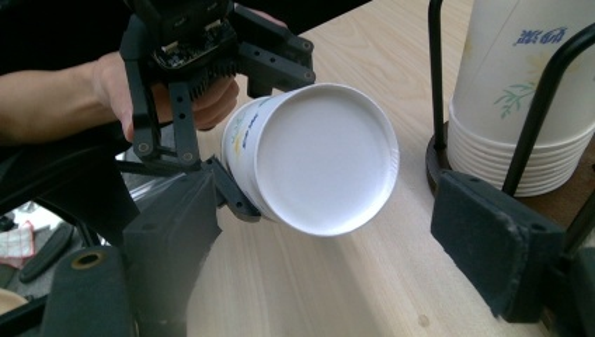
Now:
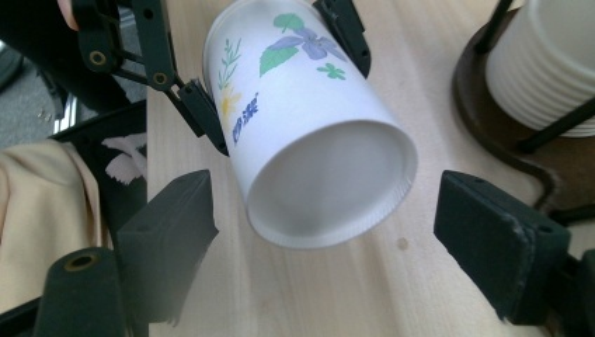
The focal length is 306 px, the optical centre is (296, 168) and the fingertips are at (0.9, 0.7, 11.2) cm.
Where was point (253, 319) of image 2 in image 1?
out of view
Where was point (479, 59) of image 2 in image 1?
[440, 154]
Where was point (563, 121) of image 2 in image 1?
[508, 179]
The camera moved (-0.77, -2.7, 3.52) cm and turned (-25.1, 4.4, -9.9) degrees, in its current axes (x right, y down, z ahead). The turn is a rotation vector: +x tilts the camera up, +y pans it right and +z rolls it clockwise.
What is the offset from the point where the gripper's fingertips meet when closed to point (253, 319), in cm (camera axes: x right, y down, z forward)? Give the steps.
Match in image 1: out of view, so can't triangulate
Depth by eye ≈ 16.7 cm
Right of the camera = (x - centre x) × depth / focal length = (253 - 296) × 16.7 / 306 = -2.3 cm
Down from the camera = (y - centre y) × depth / focal length = (319 - 168) × 16.7 / 306 = 8.2 cm
From the fingertips = (right, down, depth) - fingertips = (-2.3, 8.2, 16.7) - (0.9, 0.7, 11.2) = (-3.2, 7.5, 5.5) cm
Would the fingertips close on that exact spot? no
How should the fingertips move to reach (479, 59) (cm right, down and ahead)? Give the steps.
Match in image 1: (440, 154)
Lens distortion: small
Corrected for the turn = (440, 154) rotated by (25.1, -4.4, 9.9) degrees = (438, 38)
Shift in x = 438 - 479 = -41 px
Pixels from centre = 438 - 296 = 142 px
Depth = (focal length × move right - pixels from centre × move ahead) / shift = (306 × (-0.77) - 142 × 3.52) / (-41) = (-235.62 - 499.84) / (-41) = -735.46 / (-41) = 17.9 cm
Right of the camera = (x - centre x) × depth / focal length = (479 - 296) × 17.9 / 306 = 10.7 cm
Down from the camera = (y - centre y) × depth / focal length = (59 - 168) × 17.9 / 306 = -6.4 cm
From the fingertips = (right, down, depth) - fingertips = (10.7, -6.4, 17.9) - (0.9, 0.7, 11.2) = (9.8, -7.1, 6.7) cm
Would the fingertips close on that exact spot? no
